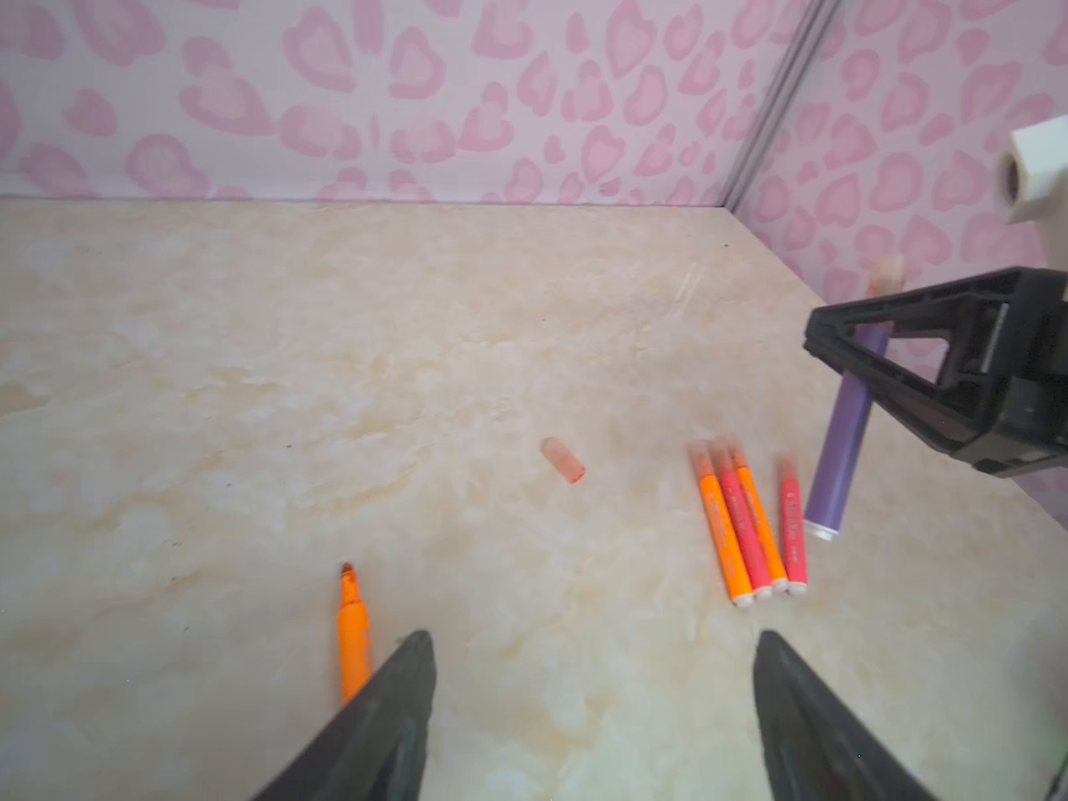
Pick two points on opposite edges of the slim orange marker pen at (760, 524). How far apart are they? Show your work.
Actual size ~ 14.0 cm
Endpoints: (729, 435), (783, 590)
Apparent size = sqrt((783 - 729)**2 + (590 - 435)**2) = 164 px
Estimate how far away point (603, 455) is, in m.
0.379
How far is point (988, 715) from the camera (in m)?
0.331
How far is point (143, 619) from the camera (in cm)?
23.0
